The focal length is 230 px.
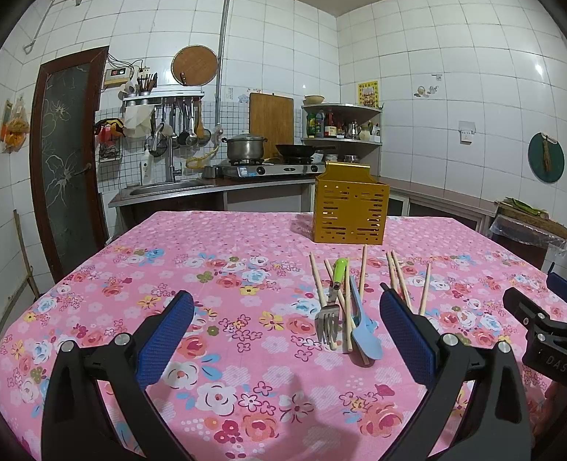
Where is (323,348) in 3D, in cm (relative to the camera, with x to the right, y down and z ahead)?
(4.0, 11.9, 20.5)

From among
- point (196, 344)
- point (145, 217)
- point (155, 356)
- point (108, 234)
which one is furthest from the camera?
point (108, 234)

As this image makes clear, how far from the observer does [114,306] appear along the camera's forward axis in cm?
22.9

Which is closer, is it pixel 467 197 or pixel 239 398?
pixel 239 398

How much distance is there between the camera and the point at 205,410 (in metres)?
0.130

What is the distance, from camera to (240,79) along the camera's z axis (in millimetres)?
1529

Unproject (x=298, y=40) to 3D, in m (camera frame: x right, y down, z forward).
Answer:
(0.141, -1.883, 1.654)

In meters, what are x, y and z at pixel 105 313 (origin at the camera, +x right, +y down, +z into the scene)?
(-0.231, 0.108, 0.211)

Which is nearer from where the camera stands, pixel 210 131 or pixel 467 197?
pixel 467 197

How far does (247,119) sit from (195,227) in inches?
57.26

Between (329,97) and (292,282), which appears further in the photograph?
(329,97)

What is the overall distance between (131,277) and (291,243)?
30.8 centimetres

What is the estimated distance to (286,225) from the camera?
1.838ft

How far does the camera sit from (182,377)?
0.158 m

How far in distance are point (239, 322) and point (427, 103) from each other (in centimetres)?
204.1

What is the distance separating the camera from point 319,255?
411 mm

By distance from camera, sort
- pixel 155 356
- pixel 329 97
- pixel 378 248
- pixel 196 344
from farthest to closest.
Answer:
pixel 329 97
pixel 378 248
pixel 196 344
pixel 155 356

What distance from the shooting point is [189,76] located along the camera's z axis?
1288mm

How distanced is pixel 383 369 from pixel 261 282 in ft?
0.672

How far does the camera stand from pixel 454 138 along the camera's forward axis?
1279 millimetres

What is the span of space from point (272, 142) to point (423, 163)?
1.302 m

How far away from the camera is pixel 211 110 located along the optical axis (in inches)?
58.43

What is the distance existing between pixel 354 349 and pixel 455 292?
0.704ft
